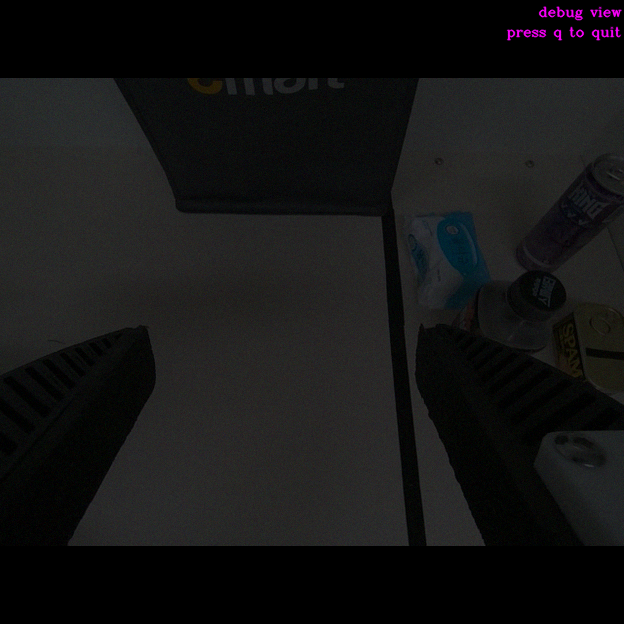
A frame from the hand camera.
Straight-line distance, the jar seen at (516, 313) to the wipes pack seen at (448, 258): 6 inches.
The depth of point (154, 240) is 20 inches.
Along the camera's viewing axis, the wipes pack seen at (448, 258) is 18 inches out.
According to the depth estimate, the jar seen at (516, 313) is 13 inches from the camera.
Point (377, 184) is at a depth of 20 inches.
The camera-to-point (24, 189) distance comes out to 22 inches.
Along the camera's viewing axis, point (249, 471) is 16 inches out.
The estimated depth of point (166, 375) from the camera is 17 inches.
